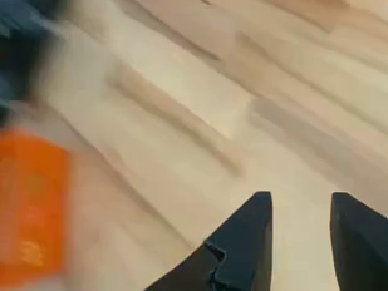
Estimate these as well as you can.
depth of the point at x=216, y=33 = 14 in.
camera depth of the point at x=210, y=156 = 14 in.
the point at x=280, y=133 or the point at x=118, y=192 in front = The point at x=280, y=133.
